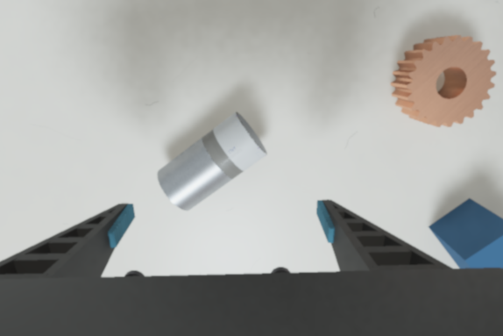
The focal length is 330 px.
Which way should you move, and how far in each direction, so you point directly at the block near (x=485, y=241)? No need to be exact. 0.13 metres right, 0.03 metres down.
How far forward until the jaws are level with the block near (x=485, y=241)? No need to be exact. 0.01 metres.
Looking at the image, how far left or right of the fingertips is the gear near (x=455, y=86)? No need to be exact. 0.11 metres right.
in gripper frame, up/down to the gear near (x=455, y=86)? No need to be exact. 0.05 metres up.
